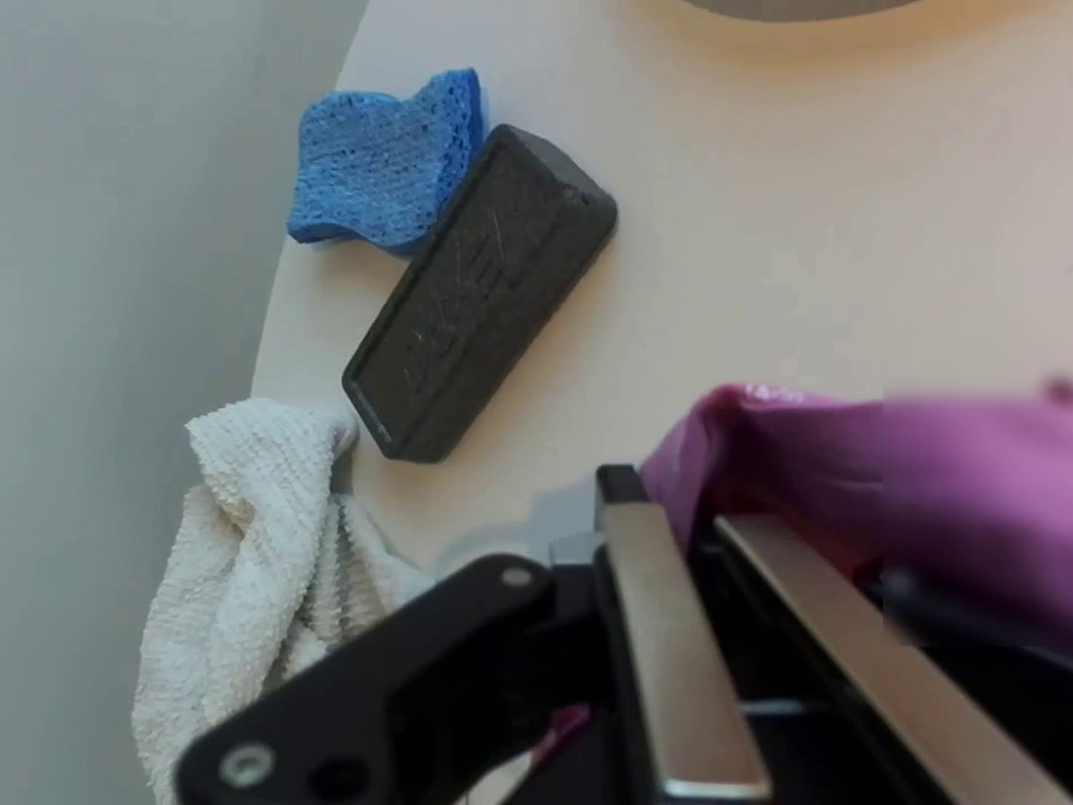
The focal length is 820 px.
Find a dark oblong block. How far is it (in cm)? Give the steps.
Pixel: (477, 302)
Edge pixels: (377, 445), (570, 156)
Span in the image = √((570 - 377)² + (445 - 156)²) = 348 px
Real span ≈ 12.9 cm
Distance = focal length × real span / span in the image = 820 × 12.9 / 348 = 30.4 cm
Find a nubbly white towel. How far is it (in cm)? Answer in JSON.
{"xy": [237, 583], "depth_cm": 32.2}
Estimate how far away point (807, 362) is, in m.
0.23
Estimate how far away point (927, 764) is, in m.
0.07
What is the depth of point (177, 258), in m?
0.59
